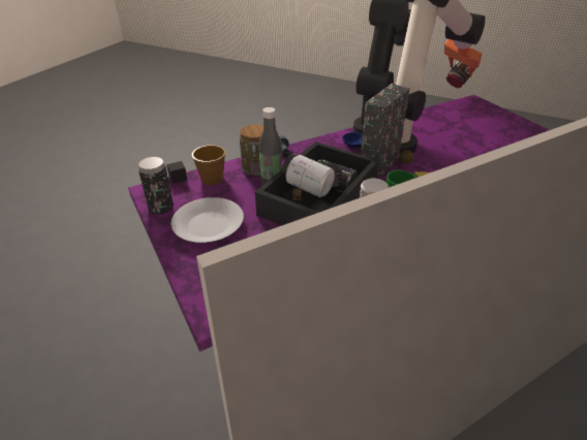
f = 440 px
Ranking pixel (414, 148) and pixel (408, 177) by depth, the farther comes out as pixel (414, 148).
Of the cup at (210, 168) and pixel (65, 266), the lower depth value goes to the cup at (210, 168).
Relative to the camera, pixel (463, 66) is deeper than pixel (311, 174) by 56.5 cm.
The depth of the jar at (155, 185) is 108.0 cm.
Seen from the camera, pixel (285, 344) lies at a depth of 64.1 cm.
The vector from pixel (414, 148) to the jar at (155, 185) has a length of 78.1 cm.
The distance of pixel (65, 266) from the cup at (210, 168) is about 120.5 cm.
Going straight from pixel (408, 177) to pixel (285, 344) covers 66.0 cm.
